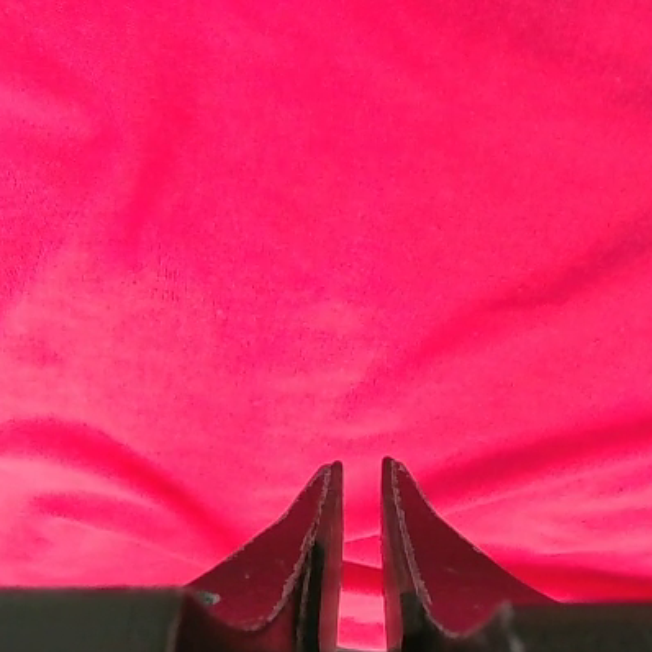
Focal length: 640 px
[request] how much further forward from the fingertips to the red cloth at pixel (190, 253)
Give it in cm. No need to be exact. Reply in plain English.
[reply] The gripper's remaining advance to be level with the red cloth at pixel (190, 253) is 7 cm.
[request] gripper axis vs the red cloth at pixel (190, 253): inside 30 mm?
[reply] no
